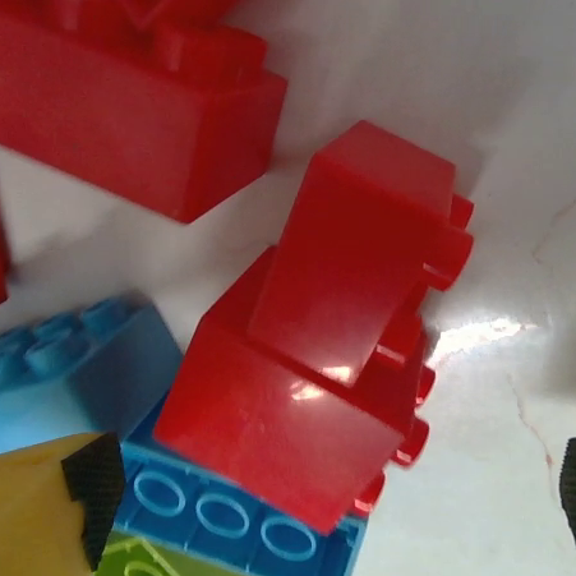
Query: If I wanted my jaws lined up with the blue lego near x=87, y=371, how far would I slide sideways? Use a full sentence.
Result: The off-center distance of the blue lego near x=87, y=371 from the gripper centerline is 2.0 in left.
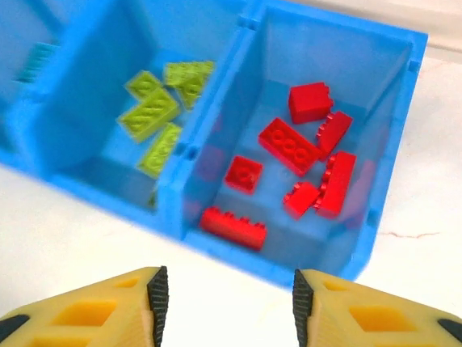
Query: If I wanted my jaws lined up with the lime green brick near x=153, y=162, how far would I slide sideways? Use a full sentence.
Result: The off-center distance of the lime green brick near x=153, y=162 from the gripper centerline is 3.4 in left.
